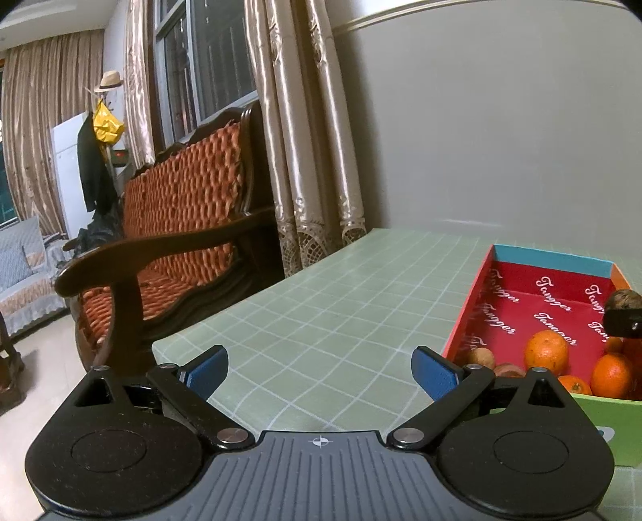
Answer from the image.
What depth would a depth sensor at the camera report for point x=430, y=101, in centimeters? 53.5 cm
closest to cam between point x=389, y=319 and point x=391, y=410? point x=391, y=410
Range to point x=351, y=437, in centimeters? 6.2 cm
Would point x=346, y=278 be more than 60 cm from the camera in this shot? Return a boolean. false
